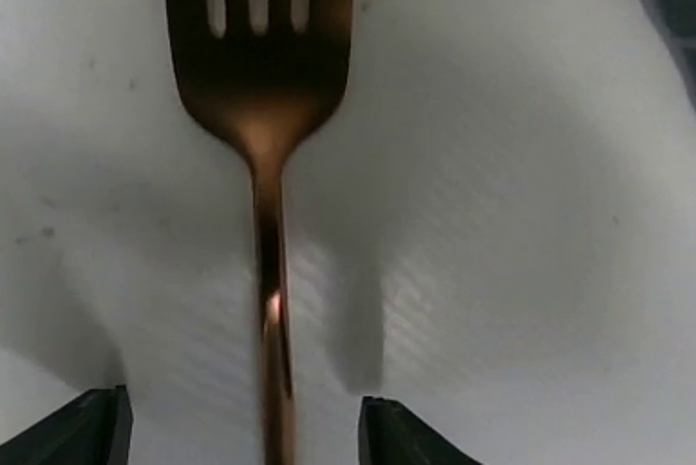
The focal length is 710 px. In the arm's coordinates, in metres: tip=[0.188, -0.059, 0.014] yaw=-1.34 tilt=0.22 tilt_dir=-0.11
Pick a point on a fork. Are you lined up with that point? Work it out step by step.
Fork: at (261, 89)
Going straight down, the gripper lands at: (237, 392)
Gap right in the picture: about 0.004 m
Gap up in the picture: about 0.067 m
Picture right, in the arm's axes = (cos(yaw), sin(yaw)) = (cos(-1.34), sin(-1.34)) = (0.229, -0.973)
Picture up, in the arm's axes = (-sin(yaw), cos(yaw)) = (0.973, 0.229)
Move = gap right * picture right + gap up * picture up = 0.004 * (0.229, -0.973) + 0.067 * (0.973, 0.229) = (0.066, 0.011) m
Target = tip + move = (0.188, -0.059) + (0.066, 0.011) = (0.254, -0.048) m
Distance to move = sqrt(0.066^2 + 0.011^2) = 0.067 m
Lined up (within 0.02 m)? 0.067 >= 0.02, so no
